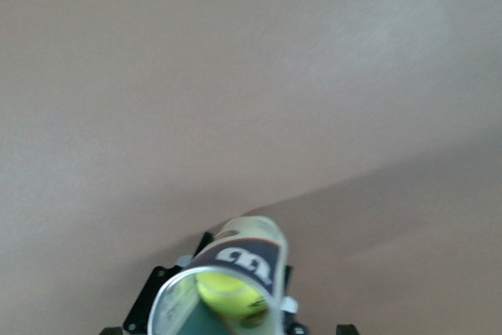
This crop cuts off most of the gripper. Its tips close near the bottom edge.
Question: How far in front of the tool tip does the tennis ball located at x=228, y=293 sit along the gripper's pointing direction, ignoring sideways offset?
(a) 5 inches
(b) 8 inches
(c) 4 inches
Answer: c

